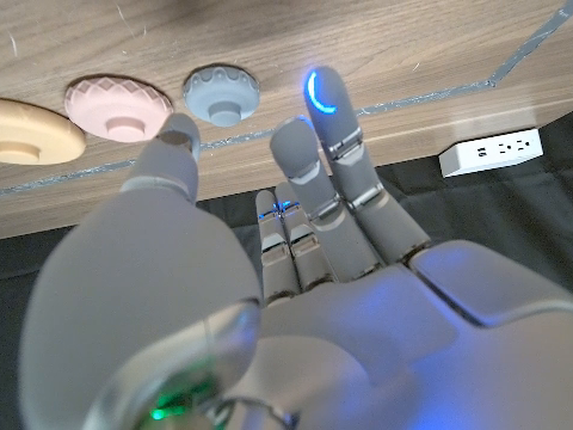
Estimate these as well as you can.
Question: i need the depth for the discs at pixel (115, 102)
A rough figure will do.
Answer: about 192 mm

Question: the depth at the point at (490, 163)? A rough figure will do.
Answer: about 470 mm

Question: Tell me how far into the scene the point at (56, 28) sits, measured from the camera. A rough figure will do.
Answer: about 149 mm

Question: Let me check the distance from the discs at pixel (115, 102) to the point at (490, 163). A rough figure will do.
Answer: about 557 mm

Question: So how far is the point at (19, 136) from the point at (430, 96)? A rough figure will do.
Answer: about 381 mm

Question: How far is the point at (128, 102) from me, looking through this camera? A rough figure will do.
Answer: about 195 mm

